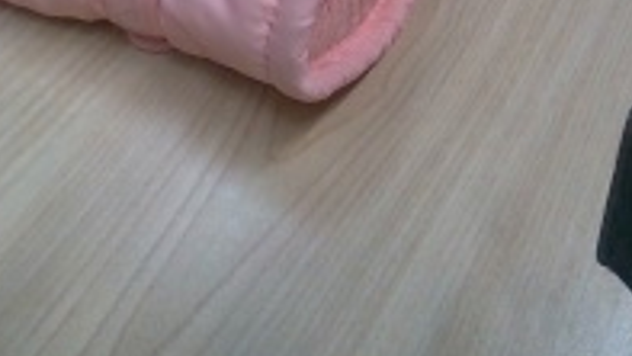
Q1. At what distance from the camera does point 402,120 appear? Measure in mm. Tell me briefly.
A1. Point 402,120 is at a depth of 167 mm.

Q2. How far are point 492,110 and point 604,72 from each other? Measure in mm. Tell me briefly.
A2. In the real scene, point 492,110 and point 604,72 are separated by 31 mm, point to point.

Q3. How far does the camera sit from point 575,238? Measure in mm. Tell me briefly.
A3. The camera sees point 575,238 at a depth of 149 mm.

